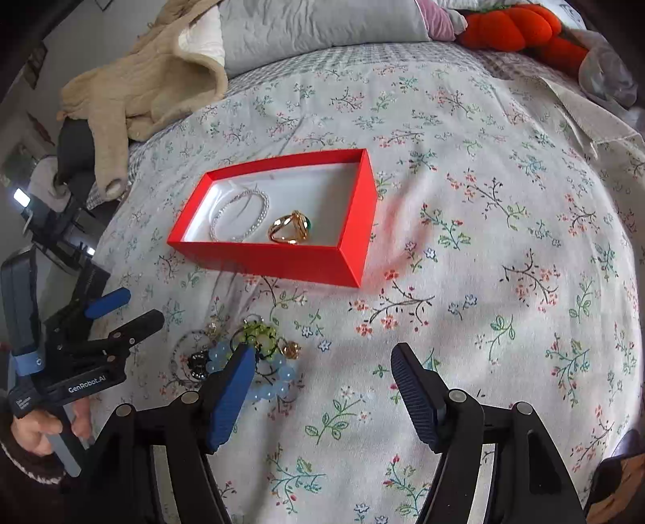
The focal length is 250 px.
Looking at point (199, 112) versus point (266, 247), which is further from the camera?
point (199, 112)

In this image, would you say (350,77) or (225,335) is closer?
(225,335)

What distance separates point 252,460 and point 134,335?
0.130m

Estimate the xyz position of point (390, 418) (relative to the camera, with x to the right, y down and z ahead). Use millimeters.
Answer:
(44, 88, 141)

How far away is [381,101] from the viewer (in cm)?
29.3

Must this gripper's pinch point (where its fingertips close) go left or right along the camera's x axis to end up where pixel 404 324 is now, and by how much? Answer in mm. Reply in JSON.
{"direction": "right", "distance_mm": 55}

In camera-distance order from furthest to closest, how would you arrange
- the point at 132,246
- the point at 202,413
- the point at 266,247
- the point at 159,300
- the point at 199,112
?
the point at 199,112, the point at 132,246, the point at 159,300, the point at 266,247, the point at 202,413

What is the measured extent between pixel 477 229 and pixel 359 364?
14.2cm

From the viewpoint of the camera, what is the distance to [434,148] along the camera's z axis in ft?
0.705

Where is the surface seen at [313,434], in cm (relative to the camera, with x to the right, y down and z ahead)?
(-0.7, 10.2, 14.6)

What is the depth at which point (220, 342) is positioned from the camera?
0.198 meters

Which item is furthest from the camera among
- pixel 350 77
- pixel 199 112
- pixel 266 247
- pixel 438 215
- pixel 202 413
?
pixel 199 112

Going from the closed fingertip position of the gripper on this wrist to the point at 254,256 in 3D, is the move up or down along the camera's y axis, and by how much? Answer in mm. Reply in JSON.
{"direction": "up", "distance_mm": 57}

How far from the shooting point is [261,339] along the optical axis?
0.601 ft

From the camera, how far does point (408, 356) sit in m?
0.099

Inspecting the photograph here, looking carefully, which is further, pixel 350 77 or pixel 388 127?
pixel 350 77

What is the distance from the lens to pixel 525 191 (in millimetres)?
168

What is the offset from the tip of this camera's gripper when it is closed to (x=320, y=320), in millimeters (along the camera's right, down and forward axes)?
(-4, -9, 54)

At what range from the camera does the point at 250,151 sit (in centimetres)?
34.0

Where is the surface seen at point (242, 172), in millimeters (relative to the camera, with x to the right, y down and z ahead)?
(-81, -111, 221)

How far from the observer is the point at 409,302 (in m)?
0.169

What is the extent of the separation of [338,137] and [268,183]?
12.5 cm

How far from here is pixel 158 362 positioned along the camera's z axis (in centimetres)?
22.0

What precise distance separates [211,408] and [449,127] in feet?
1.170

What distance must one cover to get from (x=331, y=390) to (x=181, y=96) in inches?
35.47

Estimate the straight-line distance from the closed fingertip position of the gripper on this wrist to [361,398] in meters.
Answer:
0.051

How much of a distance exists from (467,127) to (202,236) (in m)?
0.344
